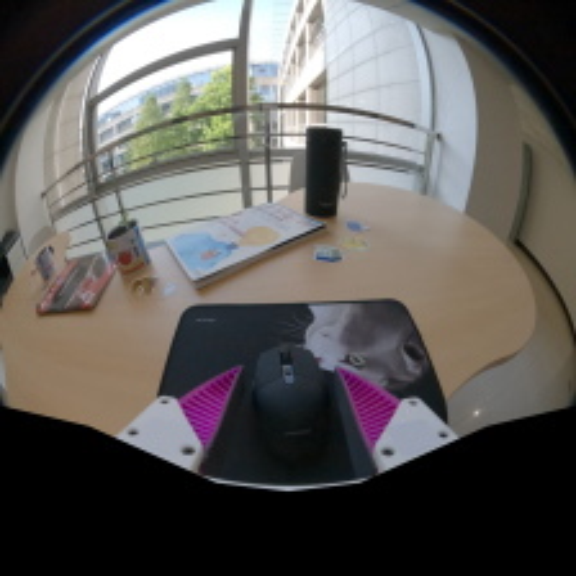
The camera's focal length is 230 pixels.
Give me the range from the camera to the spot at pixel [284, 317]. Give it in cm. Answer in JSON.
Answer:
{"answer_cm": 26.9}
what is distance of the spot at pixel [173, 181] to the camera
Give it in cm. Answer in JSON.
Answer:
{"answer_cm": 144.3}
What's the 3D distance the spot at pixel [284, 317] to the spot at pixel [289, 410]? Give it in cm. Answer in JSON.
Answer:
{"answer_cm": 13.4}
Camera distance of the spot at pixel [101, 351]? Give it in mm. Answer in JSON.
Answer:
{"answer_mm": 214}
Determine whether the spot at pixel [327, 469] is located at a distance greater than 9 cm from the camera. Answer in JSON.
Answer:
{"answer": true}
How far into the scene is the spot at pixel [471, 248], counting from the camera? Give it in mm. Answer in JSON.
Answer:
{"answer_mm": 428}
